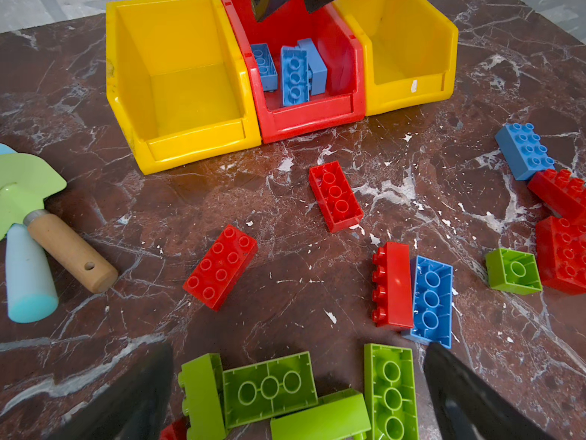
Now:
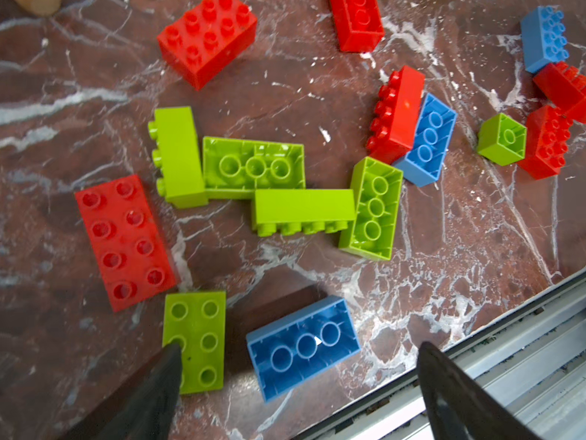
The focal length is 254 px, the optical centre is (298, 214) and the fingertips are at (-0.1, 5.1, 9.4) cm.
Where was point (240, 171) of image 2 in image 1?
[256, 396]
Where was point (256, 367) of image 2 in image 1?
out of view
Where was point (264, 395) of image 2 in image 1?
out of view
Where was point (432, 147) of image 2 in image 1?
[436, 310]
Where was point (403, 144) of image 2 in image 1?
[403, 324]
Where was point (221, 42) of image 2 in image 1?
[230, 274]
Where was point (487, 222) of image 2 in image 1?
[529, 366]
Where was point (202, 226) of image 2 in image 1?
out of view
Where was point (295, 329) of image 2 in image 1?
out of view
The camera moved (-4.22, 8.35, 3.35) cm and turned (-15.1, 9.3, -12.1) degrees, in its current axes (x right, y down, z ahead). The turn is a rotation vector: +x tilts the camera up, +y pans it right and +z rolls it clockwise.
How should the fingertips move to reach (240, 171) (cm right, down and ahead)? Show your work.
Match in image 1: (256, 396)
Lens distortion: small, but non-square pixels can throw off triangulation
Estimated depth: about 16.0 cm
Right of the camera: about -3.7 cm
Down from the camera: about -2.5 cm
Offset = (right, down, depth) - fingertips = (-3.7, -2.5, 16.0) - (-0.1, 5.1, 9.4) = (-3.6, -7.6, 6.6) cm
Is that point where the fingertips would close? no
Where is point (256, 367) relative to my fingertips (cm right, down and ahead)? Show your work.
Match in image 1: out of view, so can't triangulate
Estimated depth: about 14.2 cm
Right of the camera: about -2.3 cm
Down from the camera: about 8.0 cm
Offset = (right, down, depth) - fingertips = (-2.3, 8.0, 14.2) - (-0.1, 5.1, 9.4) = (-2.2, 2.9, 4.8) cm
Is that point where the fingertips would close? no
